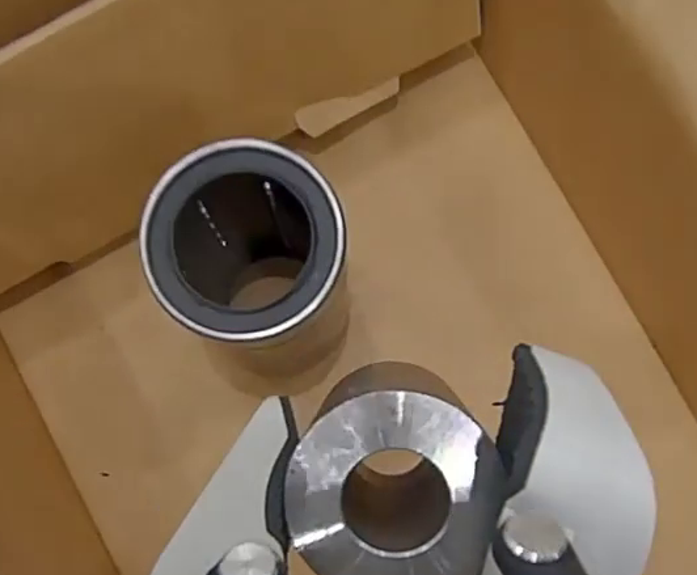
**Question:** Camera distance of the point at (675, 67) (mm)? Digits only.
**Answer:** 163

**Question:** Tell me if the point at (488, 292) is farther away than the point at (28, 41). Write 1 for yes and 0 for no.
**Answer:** 1

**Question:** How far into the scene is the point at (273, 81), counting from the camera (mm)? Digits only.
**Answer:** 215

